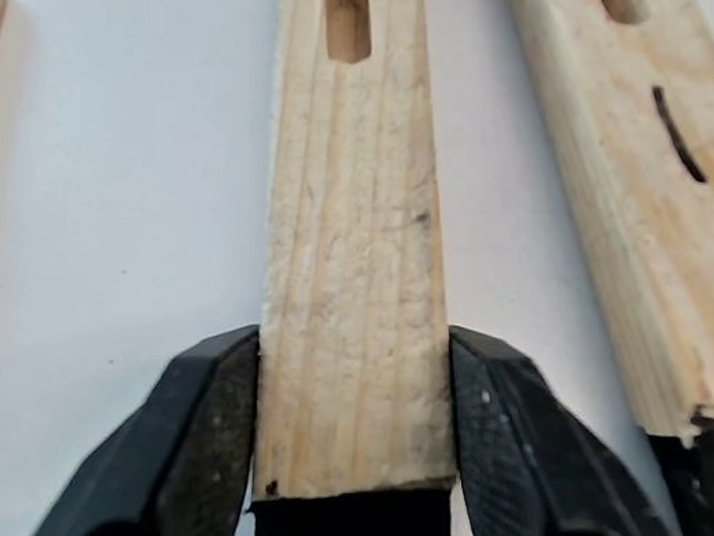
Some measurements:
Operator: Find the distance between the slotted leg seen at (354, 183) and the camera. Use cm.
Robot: 10.0 cm
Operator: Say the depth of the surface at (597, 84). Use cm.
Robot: 11.3 cm
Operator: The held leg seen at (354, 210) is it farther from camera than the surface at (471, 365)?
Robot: yes
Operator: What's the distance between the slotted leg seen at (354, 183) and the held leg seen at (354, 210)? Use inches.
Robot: 0.3 in
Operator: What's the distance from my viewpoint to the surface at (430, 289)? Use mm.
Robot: 91 mm
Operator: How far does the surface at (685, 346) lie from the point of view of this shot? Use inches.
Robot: 3.3 in
